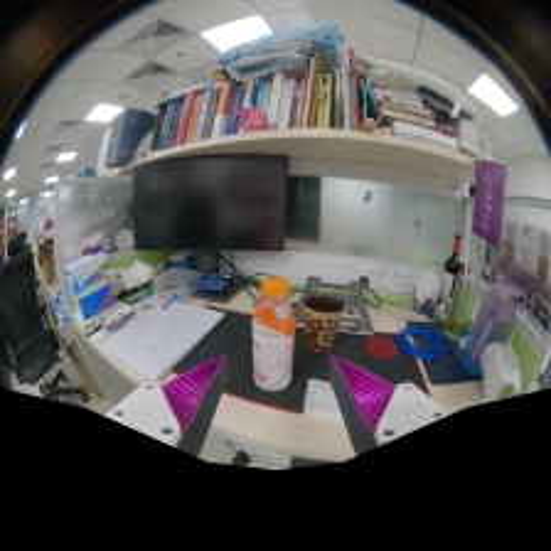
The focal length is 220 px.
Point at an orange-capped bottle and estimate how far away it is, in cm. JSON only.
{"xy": [274, 323], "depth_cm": 28.9}
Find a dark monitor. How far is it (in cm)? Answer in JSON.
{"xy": [232, 202], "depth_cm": 64.7}
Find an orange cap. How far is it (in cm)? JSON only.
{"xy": [274, 289], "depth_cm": 28.8}
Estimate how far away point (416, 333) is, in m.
0.472
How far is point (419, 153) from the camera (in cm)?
36.3
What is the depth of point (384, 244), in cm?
66.3
